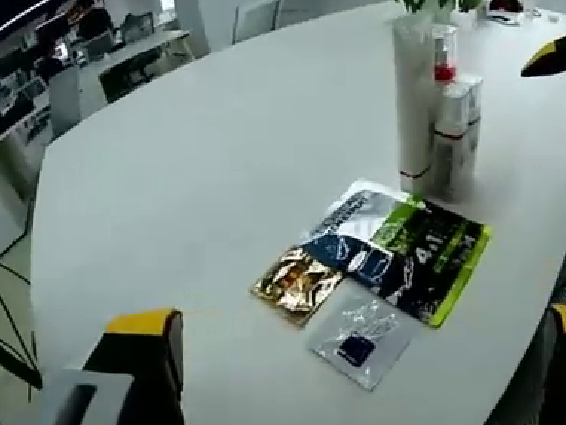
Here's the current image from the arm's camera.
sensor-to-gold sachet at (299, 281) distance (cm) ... 27.6
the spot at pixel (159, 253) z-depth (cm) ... 34.7
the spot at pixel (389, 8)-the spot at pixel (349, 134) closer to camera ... spot at pixel (349, 134)
